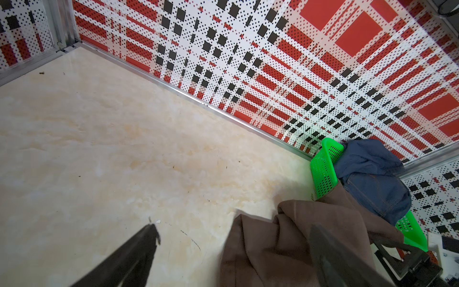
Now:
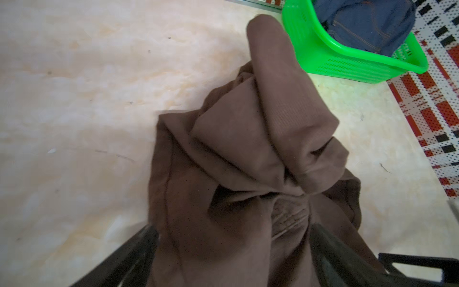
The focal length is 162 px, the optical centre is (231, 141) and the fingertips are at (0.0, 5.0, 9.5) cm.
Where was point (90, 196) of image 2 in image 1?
[167, 268]
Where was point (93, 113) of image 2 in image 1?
[187, 201]
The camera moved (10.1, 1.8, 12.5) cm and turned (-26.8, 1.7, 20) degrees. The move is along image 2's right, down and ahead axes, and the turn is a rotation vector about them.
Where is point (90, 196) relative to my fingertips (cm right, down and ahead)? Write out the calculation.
In image 1: (167, 268)
Lens distortion: small
Corrected for the turn = (167, 268) rotated by (26.8, -1.7, -20) degrees = (202, 186)
Disparity in x = 202 − 90 = 112 px
Pixels from centre = 202 − 231 = -29 px
Depth = (focal length × move right − pixels from centre × move ahead) / disparity = (162 × 10.1 − (-29) × 12.5) / 112 = (1636.2 − (-362.5)) / 112 = 1998.7 / 112 = 17.8 cm
Right of the camera ≈ -15.7 cm
Down from the camera ≈ 5.7 cm
Offset = (right, down, depth) − fingertips = (-15.7, 5.7, 17.8) − (0.0, 5.0, 9.5) = (-15.7, 0.7, 8.3) cm
Between the fingers? no
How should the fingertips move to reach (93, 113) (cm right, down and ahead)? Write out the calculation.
In image 1: (187, 201)
Lens distortion: small
Corrected for the turn = (187, 201) rotated by (26.8, -1.7, -20) degrees = (194, 136)
Disparity in x = 194 − 93 = 101 px
Pixels from centre = 194 − 231 = -37 px
Depth = (focal length × move right − pixels from centre × move ahead) / disparity = (162 × 10.1 − (-37) × 12.5) / 101 = (1636.2 − (-462.5)) / 101 = 2098.7 / 101 = 20.8 cm
Right of the camera ≈ -17.9 cm
Down from the camera ≈ -3.4 cm
Offset = (right, down, depth) − fingertips = (-17.9, -3.4, 20.8) − (0.0, 5.0, 9.5) = (-17.9, -8.4, 11.3) cm
Between the fingers? no
